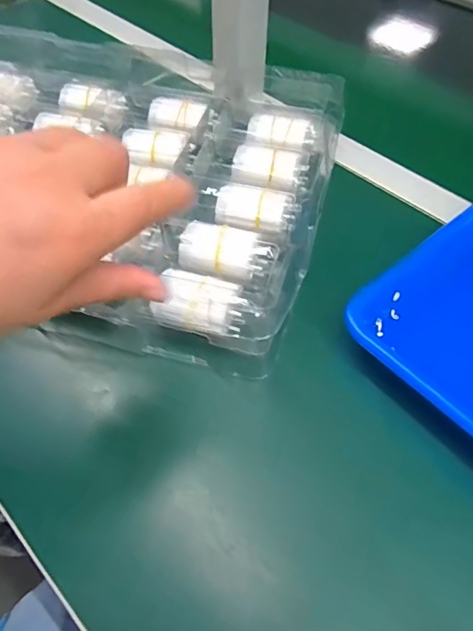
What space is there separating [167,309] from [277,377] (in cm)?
19.2

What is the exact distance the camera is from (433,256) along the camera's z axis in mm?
381

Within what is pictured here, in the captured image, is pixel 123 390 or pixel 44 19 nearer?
pixel 123 390

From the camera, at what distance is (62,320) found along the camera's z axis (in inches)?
14.54

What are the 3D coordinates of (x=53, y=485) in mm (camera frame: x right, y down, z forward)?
(-157, 146, 421)

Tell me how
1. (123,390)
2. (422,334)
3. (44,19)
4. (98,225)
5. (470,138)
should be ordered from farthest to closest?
1. (470,138)
2. (44,19)
3. (123,390)
4. (422,334)
5. (98,225)

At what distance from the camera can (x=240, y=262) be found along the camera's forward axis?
36.3cm

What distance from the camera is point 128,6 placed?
47.47 inches

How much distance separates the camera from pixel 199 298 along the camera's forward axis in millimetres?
336

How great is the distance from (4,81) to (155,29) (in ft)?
3.013

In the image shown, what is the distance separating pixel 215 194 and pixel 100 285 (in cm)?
19.0

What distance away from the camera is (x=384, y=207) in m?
0.463

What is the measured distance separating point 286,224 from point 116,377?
0.207m

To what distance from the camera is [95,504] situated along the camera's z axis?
442mm

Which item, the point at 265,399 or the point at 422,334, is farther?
the point at 265,399

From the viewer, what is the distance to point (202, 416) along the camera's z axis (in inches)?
19.21

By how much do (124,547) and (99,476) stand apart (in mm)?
70

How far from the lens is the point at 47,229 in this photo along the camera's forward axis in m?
0.184

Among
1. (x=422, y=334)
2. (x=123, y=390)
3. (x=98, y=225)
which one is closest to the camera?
(x=98, y=225)

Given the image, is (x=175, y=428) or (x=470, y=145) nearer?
(x=175, y=428)

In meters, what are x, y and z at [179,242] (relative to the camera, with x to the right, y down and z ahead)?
(-0.043, -0.055, 0.371)

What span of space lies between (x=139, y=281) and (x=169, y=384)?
246 mm

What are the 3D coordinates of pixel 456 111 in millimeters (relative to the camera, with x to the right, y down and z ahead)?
(642, -596, 1431)
